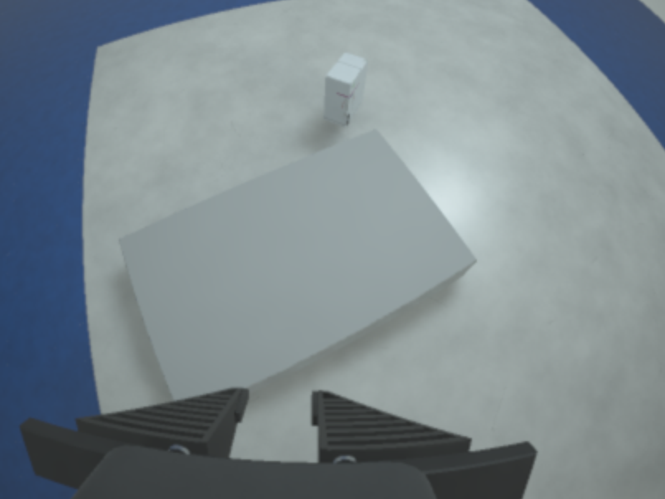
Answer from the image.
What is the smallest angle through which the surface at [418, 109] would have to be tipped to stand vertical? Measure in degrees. Approx. 90 degrees
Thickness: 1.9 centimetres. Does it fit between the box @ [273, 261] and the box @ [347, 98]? Yes
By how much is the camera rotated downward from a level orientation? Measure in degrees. Approx. 65 degrees
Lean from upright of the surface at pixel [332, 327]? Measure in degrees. Approx. 90 degrees
